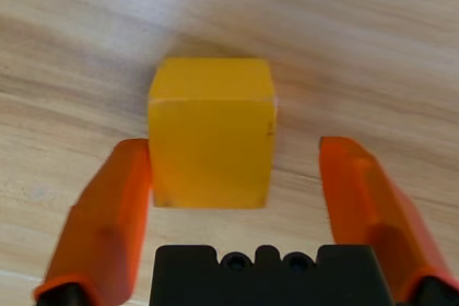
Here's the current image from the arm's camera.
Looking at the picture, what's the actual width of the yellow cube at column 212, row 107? The span of the yellow cube at column 212, row 107 from edge to edge is 3.7 cm.
